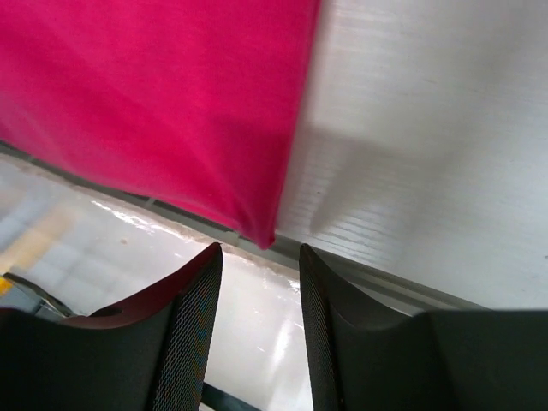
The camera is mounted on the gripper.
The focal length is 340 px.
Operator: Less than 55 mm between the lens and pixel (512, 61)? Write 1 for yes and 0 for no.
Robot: 0
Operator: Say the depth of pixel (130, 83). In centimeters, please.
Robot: Maybe 11.5 cm.
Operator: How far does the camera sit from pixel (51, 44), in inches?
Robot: It's roughly 4.5 in from the lens.
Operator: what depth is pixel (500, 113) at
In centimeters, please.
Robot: It's about 7.9 cm away.
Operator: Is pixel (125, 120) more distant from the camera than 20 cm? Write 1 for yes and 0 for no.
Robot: 0
